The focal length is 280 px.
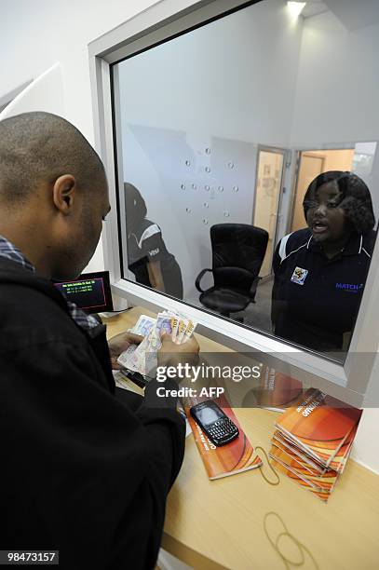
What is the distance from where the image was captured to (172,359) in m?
0.86

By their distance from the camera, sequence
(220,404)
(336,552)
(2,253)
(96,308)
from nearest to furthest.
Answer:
1. (2,253)
2. (336,552)
3. (220,404)
4. (96,308)

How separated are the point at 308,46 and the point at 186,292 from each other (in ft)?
7.54

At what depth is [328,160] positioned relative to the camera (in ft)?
6.39

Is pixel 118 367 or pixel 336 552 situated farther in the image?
pixel 118 367

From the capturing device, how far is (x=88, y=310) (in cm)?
128

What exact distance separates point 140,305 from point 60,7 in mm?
1358

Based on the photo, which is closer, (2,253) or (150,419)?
(2,253)

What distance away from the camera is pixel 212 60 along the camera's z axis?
2346mm

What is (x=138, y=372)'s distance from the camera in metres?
0.98

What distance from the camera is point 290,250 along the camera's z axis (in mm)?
1345

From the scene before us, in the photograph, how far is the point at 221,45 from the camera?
229 centimetres

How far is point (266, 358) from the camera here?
3.06 feet

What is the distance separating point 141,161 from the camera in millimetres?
2062

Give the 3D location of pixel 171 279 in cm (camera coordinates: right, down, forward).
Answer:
(-11, -3, 182)

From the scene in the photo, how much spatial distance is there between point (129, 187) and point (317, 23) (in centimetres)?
214

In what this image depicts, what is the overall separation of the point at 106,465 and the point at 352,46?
298 centimetres

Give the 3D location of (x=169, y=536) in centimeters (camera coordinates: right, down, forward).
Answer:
(-4, 50, 57)

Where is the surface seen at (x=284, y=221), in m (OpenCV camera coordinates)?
(0.84, -0.56, 2.52)

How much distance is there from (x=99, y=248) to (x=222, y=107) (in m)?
1.89

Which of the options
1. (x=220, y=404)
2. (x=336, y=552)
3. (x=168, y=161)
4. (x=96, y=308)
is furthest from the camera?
(x=168, y=161)

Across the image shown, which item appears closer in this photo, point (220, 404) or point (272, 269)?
point (220, 404)

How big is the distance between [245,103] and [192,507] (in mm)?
2970
